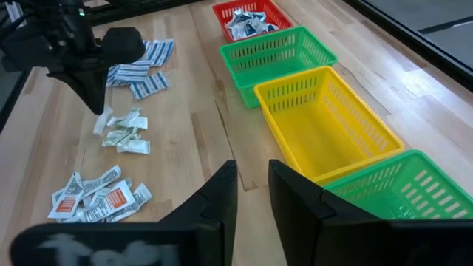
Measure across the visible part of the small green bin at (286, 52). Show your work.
True size ~ 15.0 cm
Opposite edges: (233, 79), (315, 37)
Size in pixels = sqrt((315 - 233)**2 + (79 - 37)**2) = 92 px
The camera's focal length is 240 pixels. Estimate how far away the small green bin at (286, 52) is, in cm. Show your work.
Distance from the camera = focal length * true size / size in pixels = 240 * 15.0 / 92 = 39.1 cm
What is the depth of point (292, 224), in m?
0.077
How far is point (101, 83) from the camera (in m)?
0.349
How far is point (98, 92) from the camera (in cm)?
34.8
